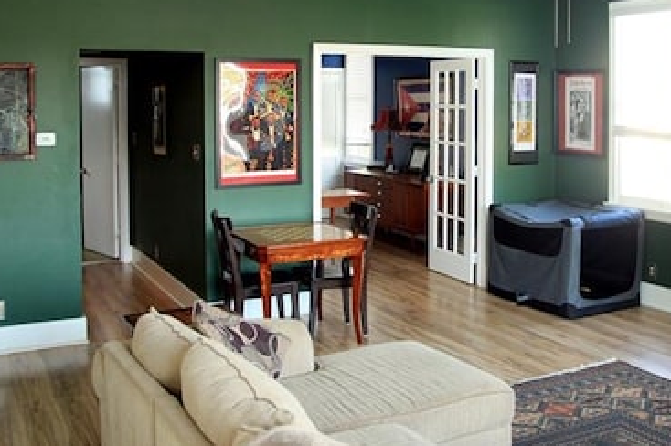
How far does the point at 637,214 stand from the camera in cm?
638

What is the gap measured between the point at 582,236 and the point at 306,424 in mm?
4586

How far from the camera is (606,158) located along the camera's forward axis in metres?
6.78

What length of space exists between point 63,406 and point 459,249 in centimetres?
381

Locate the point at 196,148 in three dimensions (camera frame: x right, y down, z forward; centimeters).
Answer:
(-101, -55, 628)

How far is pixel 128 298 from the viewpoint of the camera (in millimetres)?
6960

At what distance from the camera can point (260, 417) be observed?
2207 mm

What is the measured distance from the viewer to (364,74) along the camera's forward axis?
1055 cm

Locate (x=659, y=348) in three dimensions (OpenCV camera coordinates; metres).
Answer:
(2.10, 0.82, 5.37)

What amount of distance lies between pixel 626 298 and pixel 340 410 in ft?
12.8

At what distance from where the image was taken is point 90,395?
4.77m

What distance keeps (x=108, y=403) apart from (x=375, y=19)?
397 cm

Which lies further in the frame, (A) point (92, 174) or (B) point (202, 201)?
(A) point (92, 174)

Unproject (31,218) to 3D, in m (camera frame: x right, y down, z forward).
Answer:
(-1.90, -0.04, 5.56)

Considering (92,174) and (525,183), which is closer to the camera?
(525,183)

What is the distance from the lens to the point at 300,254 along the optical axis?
537 centimetres

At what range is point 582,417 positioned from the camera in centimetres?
423

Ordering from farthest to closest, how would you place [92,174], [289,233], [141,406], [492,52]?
[92,174] > [492,52] > [289,233] > [141,406]

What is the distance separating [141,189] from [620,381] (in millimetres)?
4842

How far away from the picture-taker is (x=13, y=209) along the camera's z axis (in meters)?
5.50

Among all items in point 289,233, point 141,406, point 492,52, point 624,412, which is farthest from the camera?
point 492,52

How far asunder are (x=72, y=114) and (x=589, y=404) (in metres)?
3.63

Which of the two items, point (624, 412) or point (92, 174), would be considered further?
point (92, 174)
